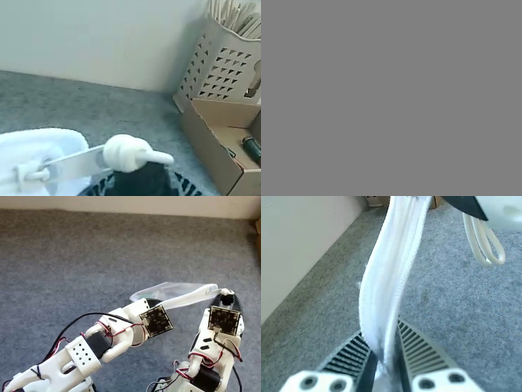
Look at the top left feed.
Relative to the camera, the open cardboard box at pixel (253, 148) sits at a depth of 50.8cm.
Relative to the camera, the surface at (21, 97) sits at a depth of 45.4cm.
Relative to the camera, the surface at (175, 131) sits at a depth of 49.4cm.
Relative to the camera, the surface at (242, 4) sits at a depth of 53.6cm.
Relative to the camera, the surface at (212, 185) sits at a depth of 41.7cm.
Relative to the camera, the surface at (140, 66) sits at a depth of 55.5cm.
